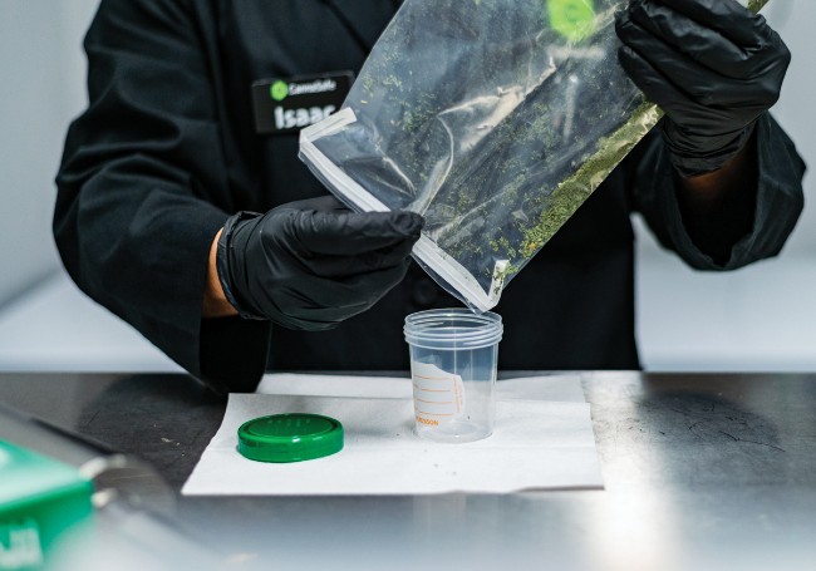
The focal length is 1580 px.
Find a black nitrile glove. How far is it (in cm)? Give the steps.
Pixel: (314, 261)
Edge pixels: (219, 274), (412, 246)
Span in the image = sqrt((412 - 219)**2 + (274 - 246)**2) = 195 px
Real span ~ 12.5 cm
Distance = focal length * real span / span in the image = 1580 * 12.5 / 195 = 101.3 cm
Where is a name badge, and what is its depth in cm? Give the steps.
Pixel: (298, 101)
Edge pixels: (255, 113), (353, 82)
Span in the image = sqrt((353 - 255)**2 + (113 - 82)**2) = 103 px
Real span ~ 8.2 cm
Distance = focal length * real span / span in the image = 1580 * 8.2 / 103 = 125.8 cm
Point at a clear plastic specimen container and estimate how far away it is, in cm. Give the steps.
Pixel: (453, 373)
Edge pixels: (452, 309), (455, 442)
Span in the image = sqrt((455 - 452)**2 + (442 - 309)**2) = 133 px
Real span ~ 8.6 cm
Distance = focal length * real span / span in the image = 1580 * 8.6 / 133 = 102.2 cm
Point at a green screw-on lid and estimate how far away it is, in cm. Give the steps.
Pixel: (290, 437)
Edge pixels: (239, 441), (342, 434)
Span in the image = sqrt((342 - 239)**2 + (441 - 434)**2) = 103 px
Real span ~ 6.6 cm
Distance = focal length * real span / span in the image = 1580 * 6.6 / 103 = 101.2 cm
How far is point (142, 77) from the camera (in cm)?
123.6
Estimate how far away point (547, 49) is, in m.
1.010
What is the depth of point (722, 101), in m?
0.998
